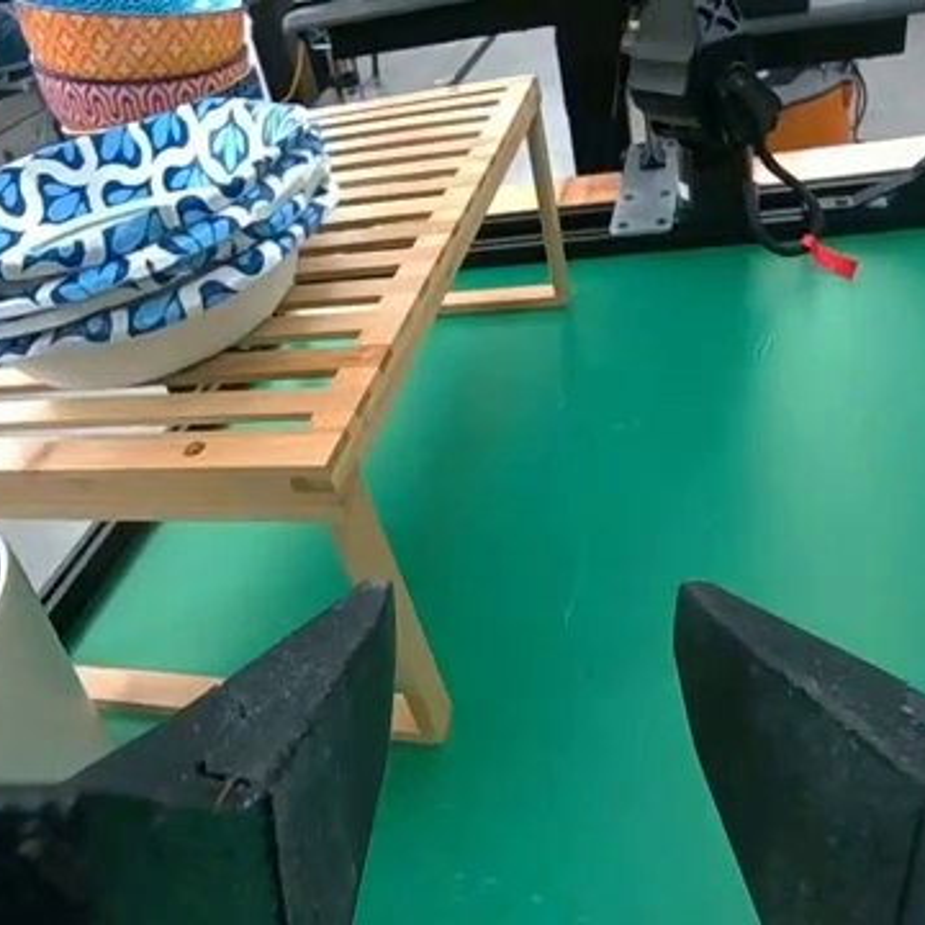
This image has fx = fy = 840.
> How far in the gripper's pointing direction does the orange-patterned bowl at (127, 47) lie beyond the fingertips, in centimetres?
35.2 centimetres.
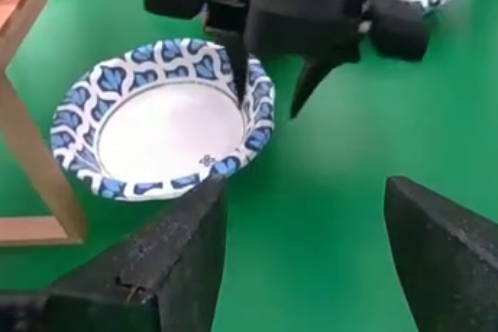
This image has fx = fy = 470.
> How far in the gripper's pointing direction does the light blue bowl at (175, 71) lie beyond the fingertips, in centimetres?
34.1 centimetres.
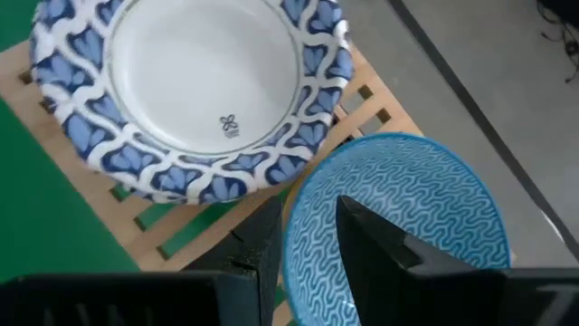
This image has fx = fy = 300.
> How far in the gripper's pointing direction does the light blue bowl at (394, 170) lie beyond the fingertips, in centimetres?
7.1 centimetres.
